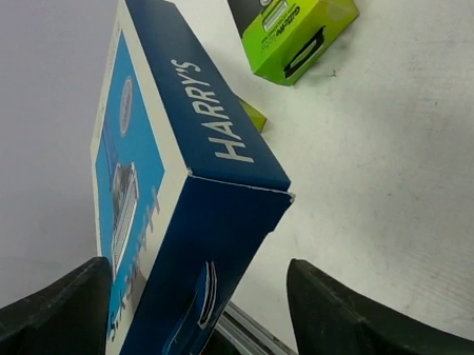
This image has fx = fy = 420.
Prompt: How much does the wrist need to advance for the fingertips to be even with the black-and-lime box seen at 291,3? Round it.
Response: about 30 centimetres

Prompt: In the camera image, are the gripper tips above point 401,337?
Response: yes

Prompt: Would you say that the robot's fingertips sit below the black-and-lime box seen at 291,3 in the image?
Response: yes

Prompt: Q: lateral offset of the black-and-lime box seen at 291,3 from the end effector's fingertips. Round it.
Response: right: 9 centimetres

